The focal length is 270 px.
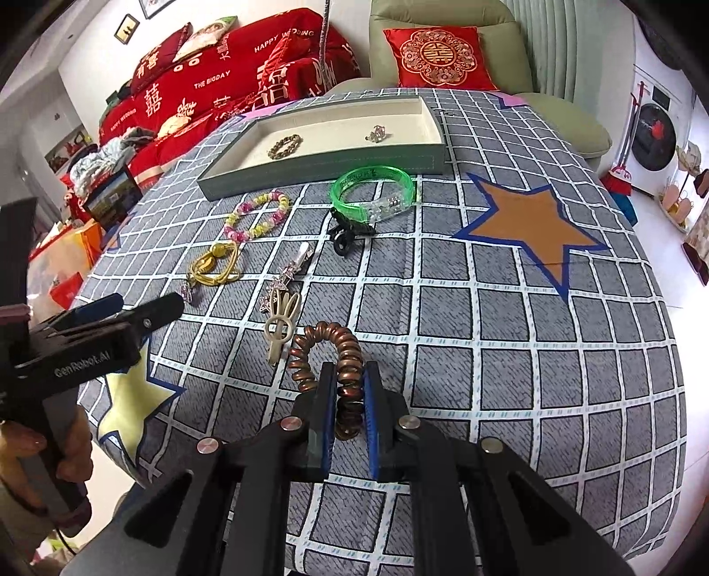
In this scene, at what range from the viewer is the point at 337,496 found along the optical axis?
116 mm

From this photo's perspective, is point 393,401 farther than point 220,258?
No

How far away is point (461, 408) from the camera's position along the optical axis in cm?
12.9

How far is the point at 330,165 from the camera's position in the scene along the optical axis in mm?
249

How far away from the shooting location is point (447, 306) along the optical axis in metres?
0.16

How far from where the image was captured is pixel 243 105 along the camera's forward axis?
3.123 ft

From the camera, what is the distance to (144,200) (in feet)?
1.26

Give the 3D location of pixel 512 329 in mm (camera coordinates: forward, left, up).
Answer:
(146, -102, -16)

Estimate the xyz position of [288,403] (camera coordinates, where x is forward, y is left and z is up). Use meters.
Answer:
(0.149, 0.034, -0.058)

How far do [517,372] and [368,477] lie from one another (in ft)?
0.33

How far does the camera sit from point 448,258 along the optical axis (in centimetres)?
18.4

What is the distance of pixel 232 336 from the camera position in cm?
18.1

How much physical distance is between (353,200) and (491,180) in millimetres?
143

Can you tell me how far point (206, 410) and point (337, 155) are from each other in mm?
246

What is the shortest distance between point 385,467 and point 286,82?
1.12m

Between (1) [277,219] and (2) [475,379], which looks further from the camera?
(1) [277,219]

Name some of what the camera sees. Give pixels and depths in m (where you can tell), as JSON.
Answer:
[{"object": "orange star", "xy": [527, 226], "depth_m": 0.188}, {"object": "beige hair clip", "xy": [278, 328], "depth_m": 0.173}, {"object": "red-covered sofa", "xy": [231, 66]}, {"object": "green armchair", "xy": [447, 13]}, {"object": "copper spiral hair tie", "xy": [325, 336]}]

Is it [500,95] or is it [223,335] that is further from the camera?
[500,95]
